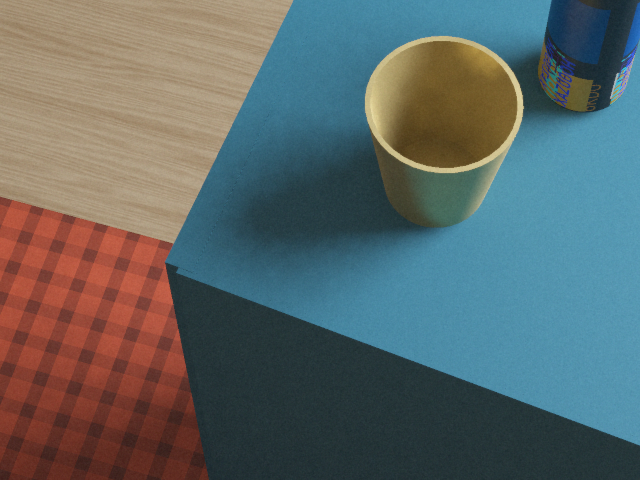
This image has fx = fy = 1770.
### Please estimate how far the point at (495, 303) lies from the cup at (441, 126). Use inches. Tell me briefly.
Close to 4.3 inches.

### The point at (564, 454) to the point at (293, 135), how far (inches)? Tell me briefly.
I'd say 9.5 inches.

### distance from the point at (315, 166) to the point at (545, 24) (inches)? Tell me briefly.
Somewhere around 6.7 inches.

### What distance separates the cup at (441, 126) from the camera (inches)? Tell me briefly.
Roughly 40.4 inches.

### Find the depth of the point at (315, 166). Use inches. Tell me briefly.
I'd estimate 40.6 inches.

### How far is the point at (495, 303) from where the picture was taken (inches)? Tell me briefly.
Approximately 39.1 inches.

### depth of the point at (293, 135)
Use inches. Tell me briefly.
Roughly 41.0 inches.

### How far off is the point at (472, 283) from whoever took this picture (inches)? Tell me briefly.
39.3 inches from the camera.

